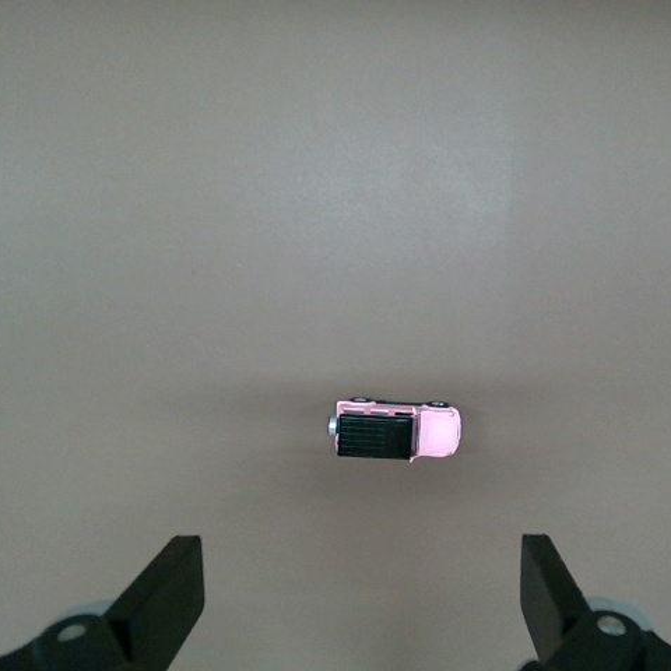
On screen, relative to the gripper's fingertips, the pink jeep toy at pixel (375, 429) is higher.
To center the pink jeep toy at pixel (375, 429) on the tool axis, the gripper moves 11mm left and 53mm down.
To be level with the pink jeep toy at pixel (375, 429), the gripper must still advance 349mm.
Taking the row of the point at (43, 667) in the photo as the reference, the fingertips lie above it.
